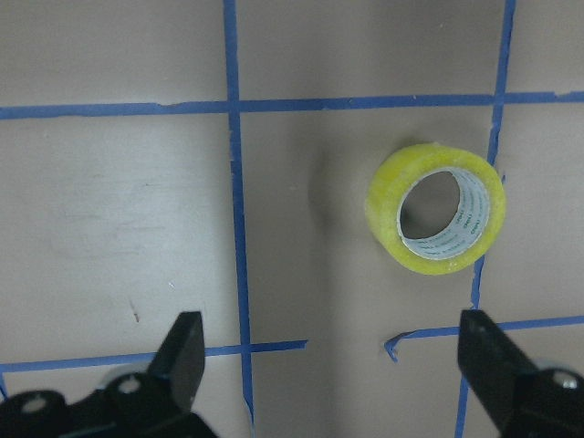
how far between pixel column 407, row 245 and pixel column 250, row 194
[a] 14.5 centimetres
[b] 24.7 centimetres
a
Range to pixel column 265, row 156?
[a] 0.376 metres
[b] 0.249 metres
a
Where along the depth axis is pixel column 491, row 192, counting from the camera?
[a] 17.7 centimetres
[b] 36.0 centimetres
b
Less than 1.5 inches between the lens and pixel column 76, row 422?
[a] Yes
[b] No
b
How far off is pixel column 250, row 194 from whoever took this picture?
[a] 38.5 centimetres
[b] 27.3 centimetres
a
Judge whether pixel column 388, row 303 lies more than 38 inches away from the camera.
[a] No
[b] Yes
a
